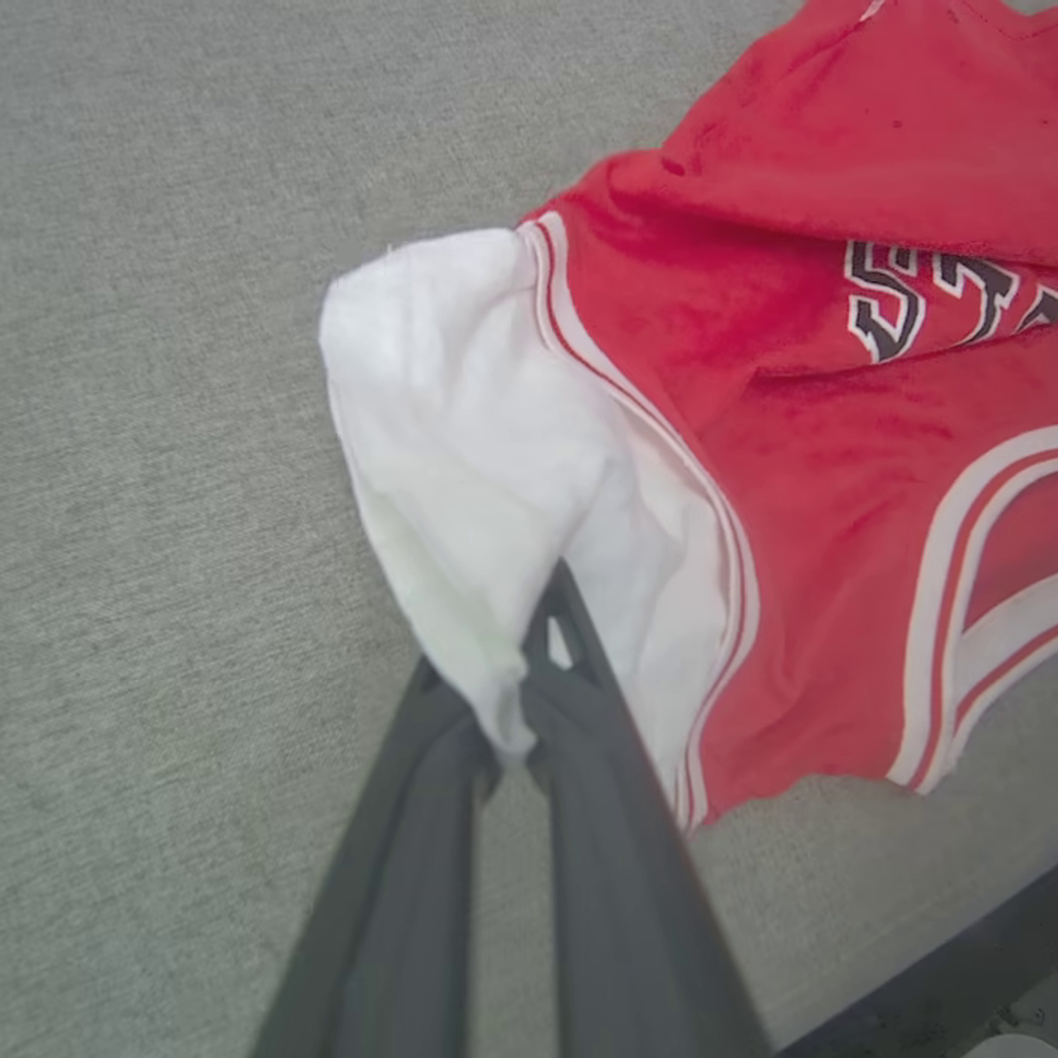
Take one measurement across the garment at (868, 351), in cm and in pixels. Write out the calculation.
Actual span ≈ 21.5 cm
Edge pixels: (712, 87), (1047, 655)
Apparent span = √((1047 − 712)² + (655 − 87)²) = 659 px
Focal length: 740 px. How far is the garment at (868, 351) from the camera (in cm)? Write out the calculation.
Depth = focal length × actual span / apparent span = 740 × 21.5 / 659 = 24.1 cm
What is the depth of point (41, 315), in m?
0.194
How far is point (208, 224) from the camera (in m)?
0.212
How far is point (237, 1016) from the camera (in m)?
0.155
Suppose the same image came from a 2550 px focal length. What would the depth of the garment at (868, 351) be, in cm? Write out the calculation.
Depth = focal length × actual span / apparent span = 2550 × 21.5 / 659 = 83.2 cm
